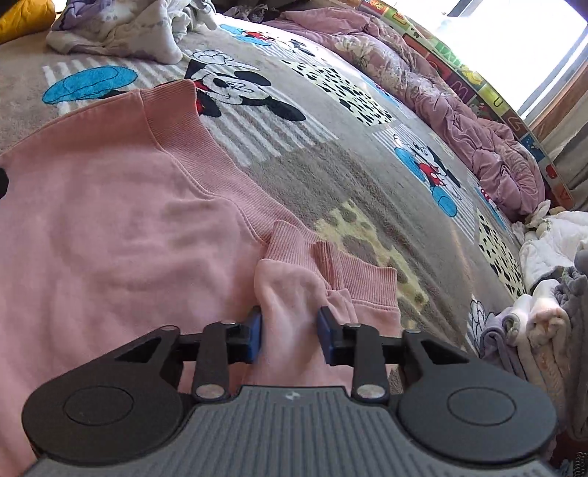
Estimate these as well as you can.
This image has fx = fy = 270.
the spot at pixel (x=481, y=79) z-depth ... 99 centimeters
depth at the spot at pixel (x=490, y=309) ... 36 centimeters
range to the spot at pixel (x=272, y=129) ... 31 centimeters
